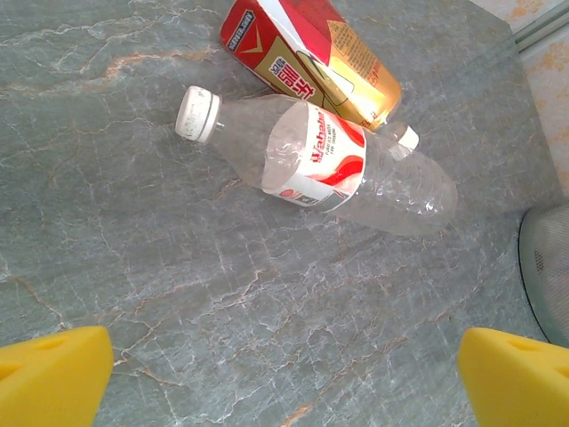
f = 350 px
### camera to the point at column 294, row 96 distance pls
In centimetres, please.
Estimated at 27.7 cm.

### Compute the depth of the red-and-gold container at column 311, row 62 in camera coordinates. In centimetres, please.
25.0 cm or so.

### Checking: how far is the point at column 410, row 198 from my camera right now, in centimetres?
It's about 26.2 cm away.

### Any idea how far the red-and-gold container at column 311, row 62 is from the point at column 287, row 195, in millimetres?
Somewhere around 98 mm.

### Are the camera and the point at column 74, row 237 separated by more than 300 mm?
No

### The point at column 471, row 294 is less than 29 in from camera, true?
Yes

